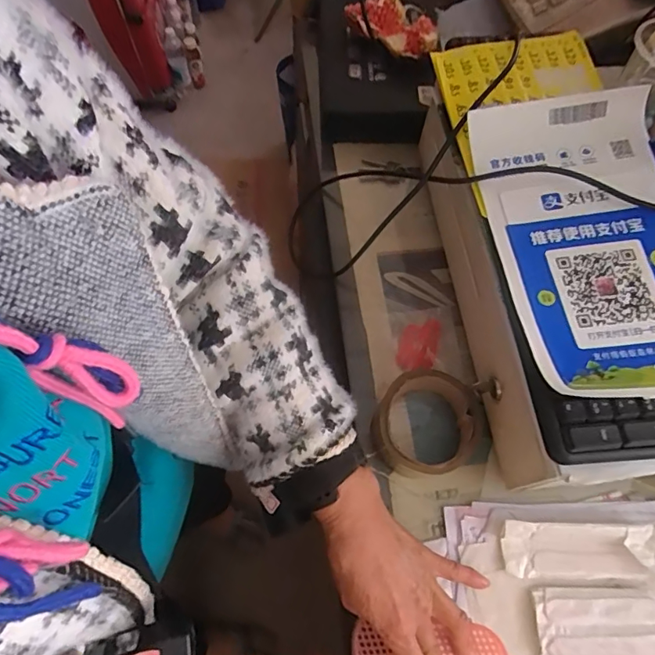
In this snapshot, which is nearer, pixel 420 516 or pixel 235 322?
pixel 235 322

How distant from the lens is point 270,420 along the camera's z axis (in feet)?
1.099

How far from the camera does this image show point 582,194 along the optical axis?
397 millimetres

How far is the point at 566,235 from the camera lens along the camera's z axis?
38.8cm

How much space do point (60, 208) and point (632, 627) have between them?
0.486 metres

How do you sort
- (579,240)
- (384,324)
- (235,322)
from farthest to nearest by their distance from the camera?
1. (384,324)
2. (579,240)
3. (235,322)

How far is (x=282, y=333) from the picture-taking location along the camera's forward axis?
337mm

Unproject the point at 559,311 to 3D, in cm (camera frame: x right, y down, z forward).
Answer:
(17.7, -1.2, 36.5)

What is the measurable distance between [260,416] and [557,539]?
0.274 metres

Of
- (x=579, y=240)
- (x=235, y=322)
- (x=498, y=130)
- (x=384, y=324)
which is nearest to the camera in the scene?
(x=235, y=322)

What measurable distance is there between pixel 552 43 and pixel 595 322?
310 mm

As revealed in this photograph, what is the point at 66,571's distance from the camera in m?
0.230

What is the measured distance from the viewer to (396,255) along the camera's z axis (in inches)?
21.50

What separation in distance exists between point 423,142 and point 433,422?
13.36 inches

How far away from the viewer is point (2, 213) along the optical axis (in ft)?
0.576

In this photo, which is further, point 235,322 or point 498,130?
point 498,130

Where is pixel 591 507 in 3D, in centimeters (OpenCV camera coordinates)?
(23.7, 16.2, 42.9)

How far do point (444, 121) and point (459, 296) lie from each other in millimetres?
173

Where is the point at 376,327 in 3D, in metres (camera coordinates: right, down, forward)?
(0.050, 0.000, 0.488)

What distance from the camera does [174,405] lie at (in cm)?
28.9

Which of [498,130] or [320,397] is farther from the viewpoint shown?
[498,130]

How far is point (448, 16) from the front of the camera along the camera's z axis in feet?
2.171

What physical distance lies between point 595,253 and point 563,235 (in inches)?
1.09
